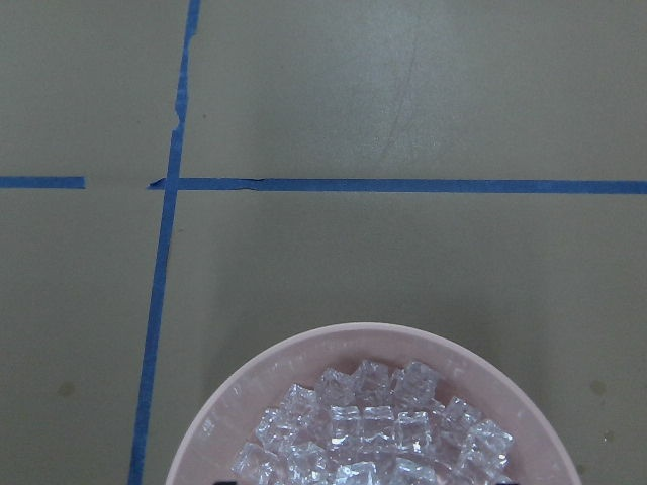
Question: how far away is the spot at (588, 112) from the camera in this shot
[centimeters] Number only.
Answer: 35.6

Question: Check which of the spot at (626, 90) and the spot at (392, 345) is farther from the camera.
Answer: spot at (626, 90)

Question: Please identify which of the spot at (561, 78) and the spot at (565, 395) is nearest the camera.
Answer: spot at (565, 395)

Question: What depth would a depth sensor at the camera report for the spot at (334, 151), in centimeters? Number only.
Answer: 36.3

